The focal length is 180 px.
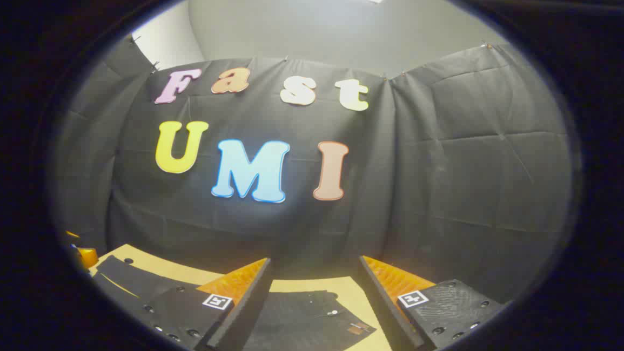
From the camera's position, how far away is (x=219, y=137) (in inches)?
27.63

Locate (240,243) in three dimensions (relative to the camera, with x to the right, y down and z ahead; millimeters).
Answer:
(-320, 339, 670)

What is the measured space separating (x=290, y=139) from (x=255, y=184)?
0.282 meters

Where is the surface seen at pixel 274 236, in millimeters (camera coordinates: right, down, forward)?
(-170, 307, 718)

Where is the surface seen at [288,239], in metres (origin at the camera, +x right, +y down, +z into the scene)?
(-0.110, 0.331, 0.737)

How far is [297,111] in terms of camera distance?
80.9 cm

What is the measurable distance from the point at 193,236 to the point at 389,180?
3.381 feet

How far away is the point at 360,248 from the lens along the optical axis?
82.2 centimetres

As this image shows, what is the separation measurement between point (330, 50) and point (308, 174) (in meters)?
1.110

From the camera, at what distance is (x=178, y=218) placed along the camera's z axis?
60.6 centimetres

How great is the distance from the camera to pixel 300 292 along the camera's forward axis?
1.601 ft

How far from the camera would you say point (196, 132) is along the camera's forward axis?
68.3cm

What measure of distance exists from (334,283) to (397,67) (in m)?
1.768

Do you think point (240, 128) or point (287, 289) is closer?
point (287, 289)

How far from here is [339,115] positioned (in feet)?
2.896

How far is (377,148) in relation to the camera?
88.0 cm

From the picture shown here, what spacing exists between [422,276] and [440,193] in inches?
16.95

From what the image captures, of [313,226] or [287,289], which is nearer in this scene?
[287,289]

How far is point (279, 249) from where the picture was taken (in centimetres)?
71.9

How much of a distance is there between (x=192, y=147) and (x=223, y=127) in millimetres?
188

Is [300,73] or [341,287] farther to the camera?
[300,73]
